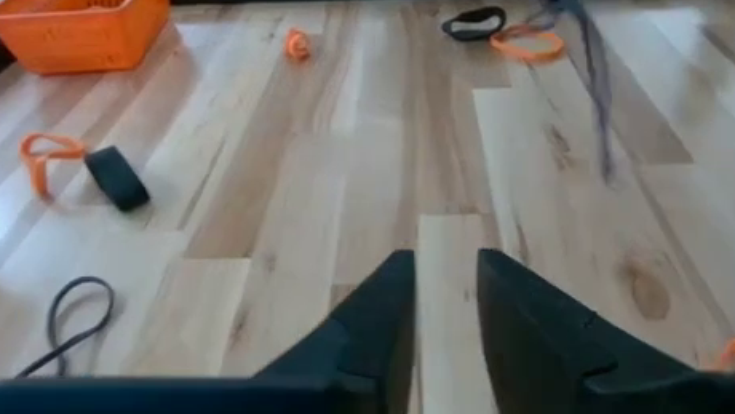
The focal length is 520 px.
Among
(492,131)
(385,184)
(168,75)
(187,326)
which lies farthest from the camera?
(168,75)

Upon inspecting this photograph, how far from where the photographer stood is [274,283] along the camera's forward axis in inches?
10.42

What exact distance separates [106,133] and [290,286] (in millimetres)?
213

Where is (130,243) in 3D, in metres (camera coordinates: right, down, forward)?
(-0.130, 0.020, 0.295)

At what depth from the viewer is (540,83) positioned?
1.295 ft

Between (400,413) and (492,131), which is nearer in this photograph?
(400,413)

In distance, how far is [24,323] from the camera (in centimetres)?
25.9

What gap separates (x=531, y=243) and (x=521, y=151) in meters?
0.084

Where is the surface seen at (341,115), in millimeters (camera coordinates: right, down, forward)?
(-19, -67, 378)

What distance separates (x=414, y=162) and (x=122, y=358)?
0.192m

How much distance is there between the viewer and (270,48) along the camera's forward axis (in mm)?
474

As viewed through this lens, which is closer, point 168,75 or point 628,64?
point 628,64

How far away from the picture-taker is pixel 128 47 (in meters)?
0.446

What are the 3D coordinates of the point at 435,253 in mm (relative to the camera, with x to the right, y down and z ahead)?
(36, 24, 271)

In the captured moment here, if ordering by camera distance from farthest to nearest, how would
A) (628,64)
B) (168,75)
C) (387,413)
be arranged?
1. (168,75)
2. (628,64)
3. (387,413)

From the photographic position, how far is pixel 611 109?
360 mm

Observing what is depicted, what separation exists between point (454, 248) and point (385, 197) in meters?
0.057

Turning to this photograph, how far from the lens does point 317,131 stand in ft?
1.200

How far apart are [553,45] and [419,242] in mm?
261

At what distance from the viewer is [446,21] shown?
1.561 ft

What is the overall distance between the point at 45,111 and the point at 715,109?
1.647 feet

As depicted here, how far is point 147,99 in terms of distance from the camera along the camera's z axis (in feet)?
1.364
